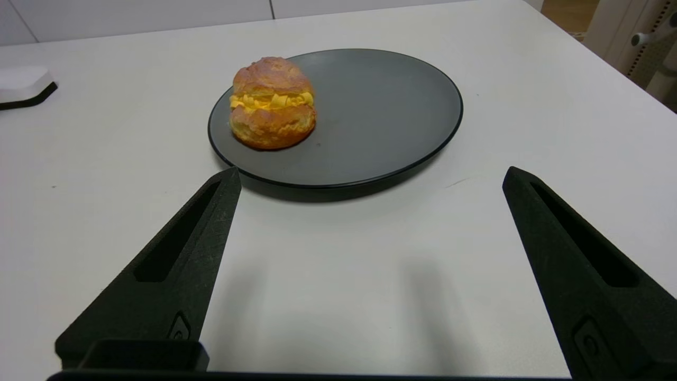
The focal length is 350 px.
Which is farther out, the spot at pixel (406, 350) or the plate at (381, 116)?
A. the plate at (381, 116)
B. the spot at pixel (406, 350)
A. the plate at (381, 116)

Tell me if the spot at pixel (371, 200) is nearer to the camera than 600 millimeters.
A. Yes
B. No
A. Yes

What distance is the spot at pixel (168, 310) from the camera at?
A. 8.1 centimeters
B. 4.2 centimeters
A. 8.1 centimeters

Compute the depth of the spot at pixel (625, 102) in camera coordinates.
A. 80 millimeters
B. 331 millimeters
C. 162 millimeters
B. 331 millimeters

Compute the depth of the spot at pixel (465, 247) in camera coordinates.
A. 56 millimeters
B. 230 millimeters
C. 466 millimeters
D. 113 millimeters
B. 230 millimeters

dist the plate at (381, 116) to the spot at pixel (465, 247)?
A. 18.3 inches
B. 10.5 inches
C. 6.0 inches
C. 6.0 inches

